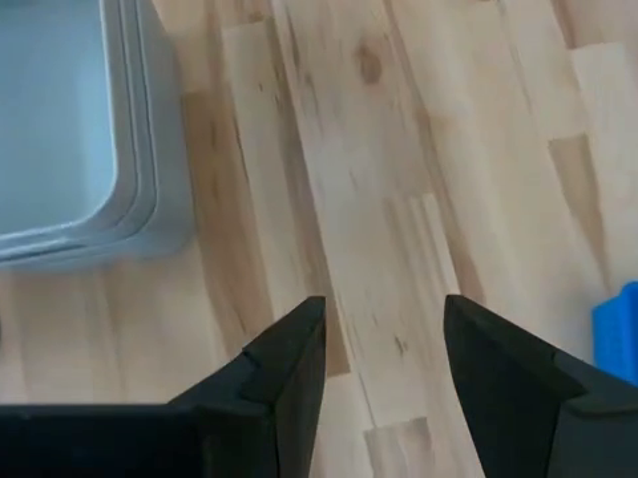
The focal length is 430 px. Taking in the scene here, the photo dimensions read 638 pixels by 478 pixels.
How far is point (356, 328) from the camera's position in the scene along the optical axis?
11.78 inches

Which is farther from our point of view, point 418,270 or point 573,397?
point 418,270

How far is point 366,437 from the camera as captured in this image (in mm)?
286

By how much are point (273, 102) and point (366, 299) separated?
165 mm

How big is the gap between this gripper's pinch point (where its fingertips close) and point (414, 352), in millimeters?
200

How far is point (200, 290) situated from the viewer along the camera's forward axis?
12.30 inches

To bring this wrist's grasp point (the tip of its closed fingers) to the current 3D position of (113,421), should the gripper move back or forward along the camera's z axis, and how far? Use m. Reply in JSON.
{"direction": "back", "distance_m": 0.072}

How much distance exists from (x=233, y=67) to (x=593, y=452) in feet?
1.141

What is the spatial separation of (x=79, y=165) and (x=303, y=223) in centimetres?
15.4

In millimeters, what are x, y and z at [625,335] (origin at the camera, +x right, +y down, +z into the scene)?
(182, 57, 241)

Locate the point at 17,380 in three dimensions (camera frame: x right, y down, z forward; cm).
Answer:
(-20.7, 9.8, 31.0)

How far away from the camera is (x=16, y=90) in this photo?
0.303 meters

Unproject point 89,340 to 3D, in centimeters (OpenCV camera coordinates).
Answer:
(-16.0, 7.1, 31.1)

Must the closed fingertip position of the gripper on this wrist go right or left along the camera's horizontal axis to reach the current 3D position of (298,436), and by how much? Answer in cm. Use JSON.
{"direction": "left", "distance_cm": 2.2}

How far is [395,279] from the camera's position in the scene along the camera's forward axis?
0.995ft

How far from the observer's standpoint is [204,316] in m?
0.309

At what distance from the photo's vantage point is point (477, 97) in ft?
1.059

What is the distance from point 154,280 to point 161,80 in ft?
0.449

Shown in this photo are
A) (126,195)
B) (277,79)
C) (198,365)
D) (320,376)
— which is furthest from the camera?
(277,79)

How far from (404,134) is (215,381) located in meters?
0.287

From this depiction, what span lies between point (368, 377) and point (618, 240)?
207mm

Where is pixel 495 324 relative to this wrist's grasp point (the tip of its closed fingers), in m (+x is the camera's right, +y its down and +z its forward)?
(0.017, -0.003, -0.024)

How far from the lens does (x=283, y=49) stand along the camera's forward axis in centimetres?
34.1

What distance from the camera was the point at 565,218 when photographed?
0.302 m

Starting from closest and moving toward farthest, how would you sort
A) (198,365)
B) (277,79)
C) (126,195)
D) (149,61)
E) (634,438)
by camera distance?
(634,438), (126,195), (149,61), (198,365), (277,79)

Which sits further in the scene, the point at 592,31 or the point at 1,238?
the point at 592,31

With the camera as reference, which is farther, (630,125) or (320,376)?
(630,125)
